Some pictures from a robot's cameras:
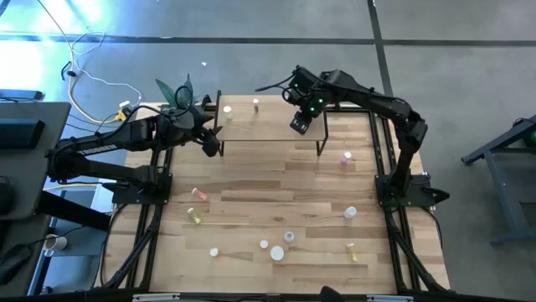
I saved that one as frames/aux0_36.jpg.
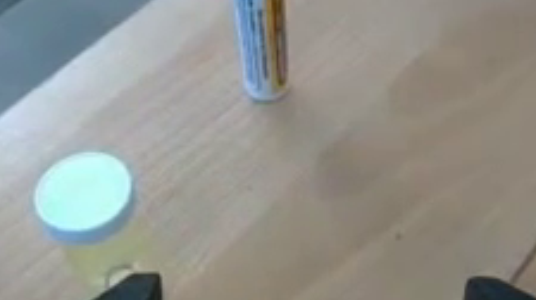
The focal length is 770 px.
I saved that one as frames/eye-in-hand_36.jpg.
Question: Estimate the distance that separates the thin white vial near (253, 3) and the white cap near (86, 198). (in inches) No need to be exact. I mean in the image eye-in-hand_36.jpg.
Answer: About 4 inches apart.

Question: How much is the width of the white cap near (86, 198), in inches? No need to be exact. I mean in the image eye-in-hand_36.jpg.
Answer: Approximately 1 inch.

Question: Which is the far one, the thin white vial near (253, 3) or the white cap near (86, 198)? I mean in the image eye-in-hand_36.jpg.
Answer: The thin white vial sits farther back.

